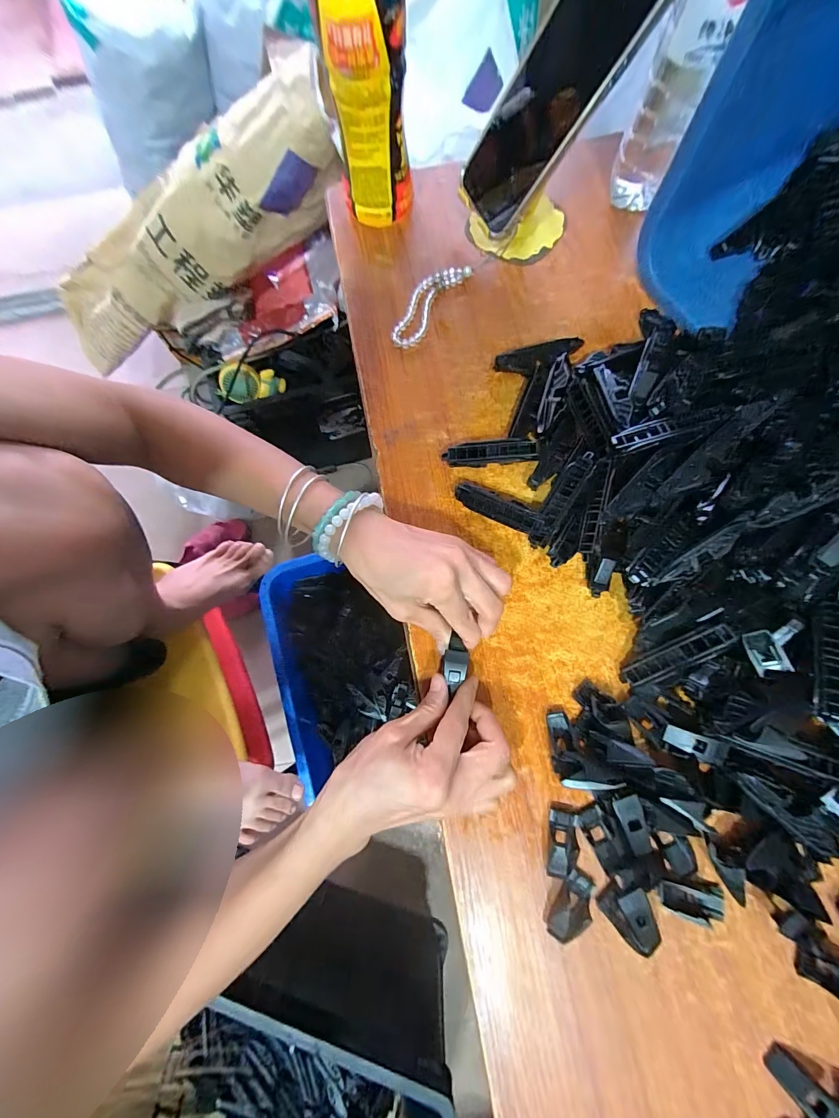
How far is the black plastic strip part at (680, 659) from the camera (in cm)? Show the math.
Edge pixels: (625, 683), (733, 631)
Physical span ≈ 8.6 cm
Span in the image = √((733 − 625)² + (683 − 631)²) = 120 px
Focal length ≈ 380 px
Depth = focal length × physical span ÷ span in the image = 380 × 8.6 ÷ 120 = 27.2 cm
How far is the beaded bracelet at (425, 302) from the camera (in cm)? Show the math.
Edge pixels: (464, 265), (399, 348)
Physical span ≈ 10.2 cm
Span in the image = √((464 − 399)² + (348 − 265)²) = 105 px
Depth = focal length × physical span ÷ span in the image = 380 × 10.2 ÷ 105 = 36.9 cm
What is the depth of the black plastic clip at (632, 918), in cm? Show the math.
Edge pixels: (608, 882), (659, 946)
Physical span ≈ 5.3 cm
Span in the image = √((659 − 608)² + (946 − 882)²) = 82 px
Depth = focal length × physical span ÷ span in the image = 380 × 5.3 ÷ 82 = 24.6 cm
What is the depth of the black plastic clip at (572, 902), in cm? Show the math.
Edge pixels: (587, 875), (556, 940)
Physical span ≈ 4.8 cm
Span in the image = √((587 − 556)² + (940 − 875)²) = 72 px
Depth = focal length × physical span ÷ span in the image = 380 × 4.8 ÷ 72 = 25.3 cm
